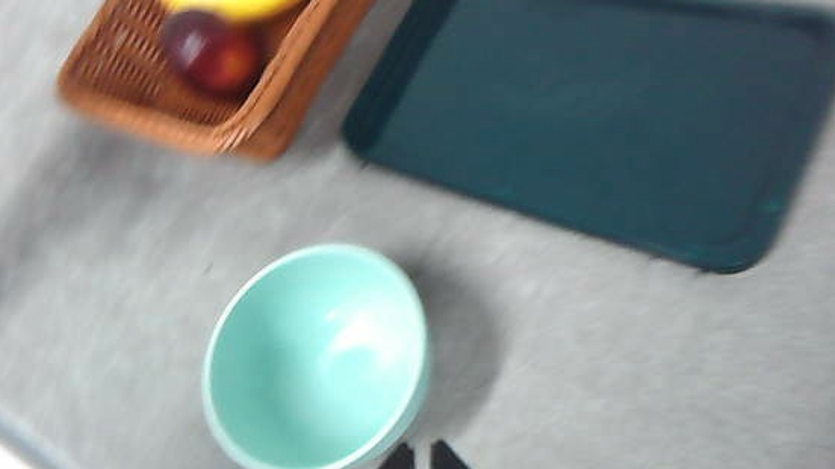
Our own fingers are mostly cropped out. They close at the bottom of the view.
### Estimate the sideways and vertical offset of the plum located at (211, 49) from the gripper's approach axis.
The sideways and vertical offset from the gripper's axis to the plum located at (211, 49) is 13.4 cm to the left and 6.4 cm up.

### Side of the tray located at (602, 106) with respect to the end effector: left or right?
Right, that's it.

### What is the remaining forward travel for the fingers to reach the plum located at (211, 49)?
Estimated 36.5 cm.

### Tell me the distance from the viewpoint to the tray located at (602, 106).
Close to 39.1 cm.

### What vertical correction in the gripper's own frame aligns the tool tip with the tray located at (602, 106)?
The up/down offset of the tray located at (602, 106) from the tool axis, in the gripper frame, is 3.4 cm up.

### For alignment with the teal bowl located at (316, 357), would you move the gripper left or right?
My answer: left.

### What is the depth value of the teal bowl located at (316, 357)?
38.7 cm from the camera.

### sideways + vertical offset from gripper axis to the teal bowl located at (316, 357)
It's 5.8 cm to the left and 9.8 cm down in the gripper's frame.

